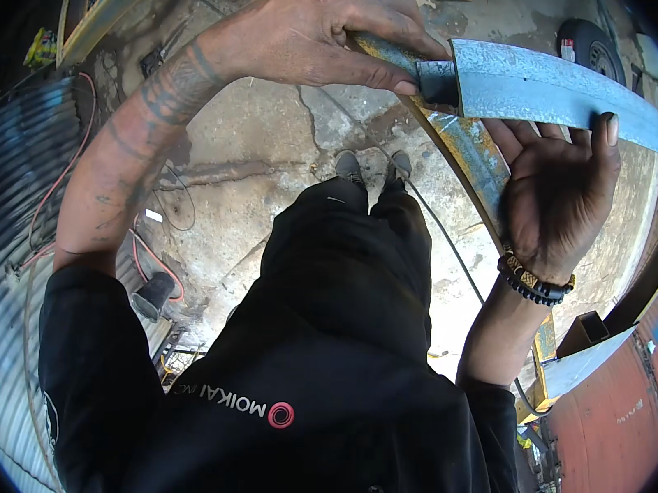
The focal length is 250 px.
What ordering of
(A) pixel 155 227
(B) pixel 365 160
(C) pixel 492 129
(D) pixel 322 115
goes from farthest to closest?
(A) pixel 155 227, (B) pixel 365 160, (D) pixel 322 115, (C) pixel 492 129

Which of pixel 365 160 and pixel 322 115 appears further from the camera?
pixel 365 160

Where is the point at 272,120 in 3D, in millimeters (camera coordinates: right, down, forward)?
(-247, -558, 998)

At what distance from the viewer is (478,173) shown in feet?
0.55

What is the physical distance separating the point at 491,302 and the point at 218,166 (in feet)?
4.16

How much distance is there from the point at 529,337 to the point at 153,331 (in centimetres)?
219.0

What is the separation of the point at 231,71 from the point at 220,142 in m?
1.14

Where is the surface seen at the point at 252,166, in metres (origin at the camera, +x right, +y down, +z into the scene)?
(-0.361, -0.385, 1.126)

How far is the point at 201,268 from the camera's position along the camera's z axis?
4.907ft

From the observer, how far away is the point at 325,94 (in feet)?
3.00

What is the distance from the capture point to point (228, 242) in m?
1.38

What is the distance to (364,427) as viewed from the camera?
0.15 metres

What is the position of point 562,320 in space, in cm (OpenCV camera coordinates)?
(200.3, 60.7, 139.1)

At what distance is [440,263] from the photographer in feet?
4.39

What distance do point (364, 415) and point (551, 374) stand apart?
1.422 feet

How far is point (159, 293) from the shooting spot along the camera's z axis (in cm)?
139.0

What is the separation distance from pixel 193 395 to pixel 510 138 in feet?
0.93

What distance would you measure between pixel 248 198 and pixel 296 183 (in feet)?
0.88

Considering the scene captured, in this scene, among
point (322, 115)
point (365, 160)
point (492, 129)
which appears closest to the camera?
point (492, 129)

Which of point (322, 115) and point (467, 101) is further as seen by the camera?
point (322, 115)

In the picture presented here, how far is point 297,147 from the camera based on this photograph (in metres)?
1.07

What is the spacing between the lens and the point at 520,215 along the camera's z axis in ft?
0.49
